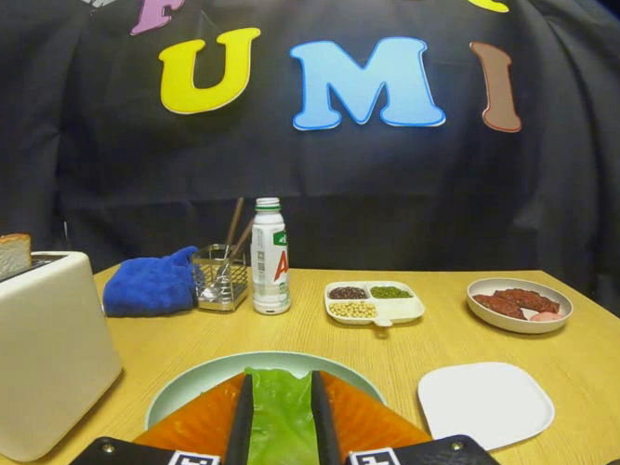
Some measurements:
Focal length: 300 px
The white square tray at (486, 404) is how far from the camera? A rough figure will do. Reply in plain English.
In camera coordinates, the white square tray at (486, 404) has a depth of 22 cm.
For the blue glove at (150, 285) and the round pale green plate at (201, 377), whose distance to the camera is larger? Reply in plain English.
When the blue glove at (150, 285) and the round pale green plate at (201, 377) are compared by camera distance, the farther is the blue glove.
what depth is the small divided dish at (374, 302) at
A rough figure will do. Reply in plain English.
The depth at the small divided dish at (374, 302) is 50 cm.
